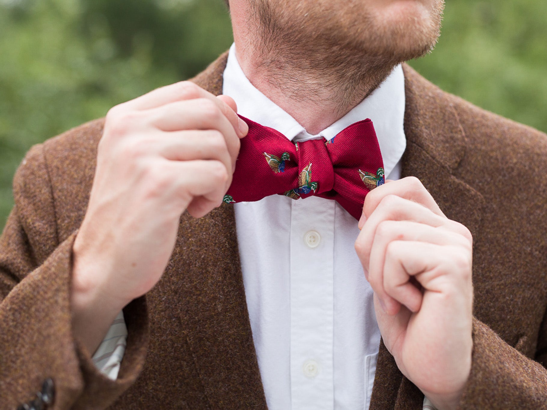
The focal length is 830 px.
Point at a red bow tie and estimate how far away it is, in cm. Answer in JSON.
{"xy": [309, 166], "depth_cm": 59.9}
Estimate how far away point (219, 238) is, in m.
0.638
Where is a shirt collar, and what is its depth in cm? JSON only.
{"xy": [368, 107], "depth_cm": 66.8}
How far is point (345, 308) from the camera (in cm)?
64.8
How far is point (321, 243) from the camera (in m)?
0.645
